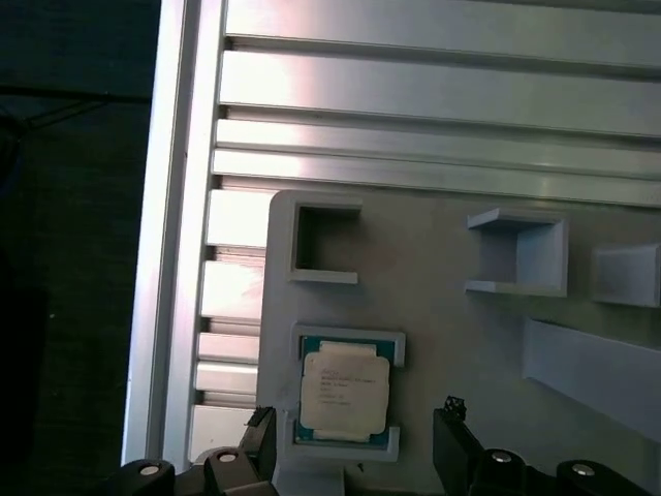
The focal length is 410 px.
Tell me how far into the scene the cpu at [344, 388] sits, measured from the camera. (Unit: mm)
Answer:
203 mm.
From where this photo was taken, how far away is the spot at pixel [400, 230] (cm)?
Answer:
22.2 cm.
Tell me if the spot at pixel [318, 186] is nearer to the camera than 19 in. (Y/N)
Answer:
Y.
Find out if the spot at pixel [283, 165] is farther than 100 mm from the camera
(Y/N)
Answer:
Y.
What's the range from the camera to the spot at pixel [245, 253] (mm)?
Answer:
231 mm.
